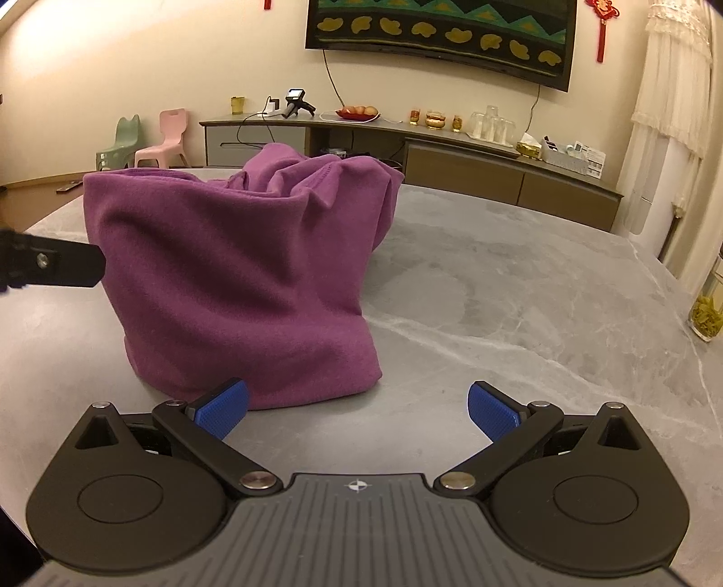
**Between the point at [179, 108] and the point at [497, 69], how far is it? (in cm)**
198.1 centimetres

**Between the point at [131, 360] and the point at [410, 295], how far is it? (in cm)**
25.1 centimetres

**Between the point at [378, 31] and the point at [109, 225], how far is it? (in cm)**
179.5 centimetres

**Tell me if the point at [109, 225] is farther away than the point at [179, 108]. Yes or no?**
No

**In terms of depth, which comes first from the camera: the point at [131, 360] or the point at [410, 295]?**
The point at [131, 360]

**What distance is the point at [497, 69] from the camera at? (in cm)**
130.2 centimetres

